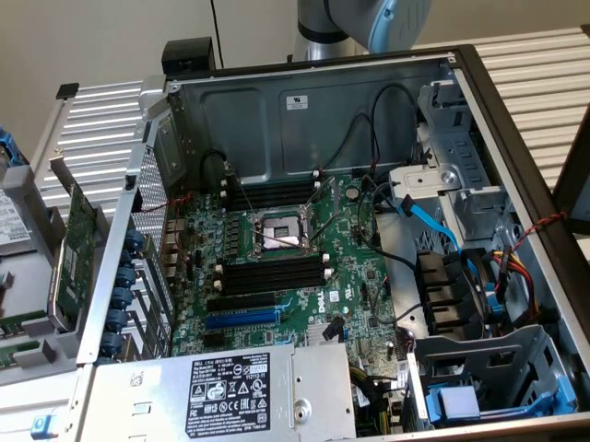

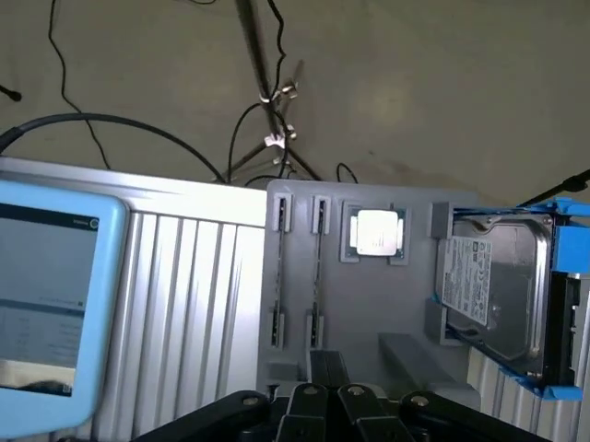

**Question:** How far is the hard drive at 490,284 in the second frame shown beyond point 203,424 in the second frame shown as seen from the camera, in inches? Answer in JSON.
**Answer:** {"value_in": 6.6}

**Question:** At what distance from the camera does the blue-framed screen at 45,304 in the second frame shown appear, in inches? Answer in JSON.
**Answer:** {"value_in": 12.8}

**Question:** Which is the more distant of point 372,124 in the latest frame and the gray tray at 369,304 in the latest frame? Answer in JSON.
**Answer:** {"value": "point 372,124 in the latest frame"}

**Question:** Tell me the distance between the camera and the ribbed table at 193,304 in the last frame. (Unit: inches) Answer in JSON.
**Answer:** {"value_in": 14.1}

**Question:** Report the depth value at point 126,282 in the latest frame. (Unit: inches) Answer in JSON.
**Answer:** {"value_in": 14.0}

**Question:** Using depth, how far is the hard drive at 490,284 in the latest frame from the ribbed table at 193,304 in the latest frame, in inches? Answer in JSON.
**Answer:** {"value_in": 10.3}

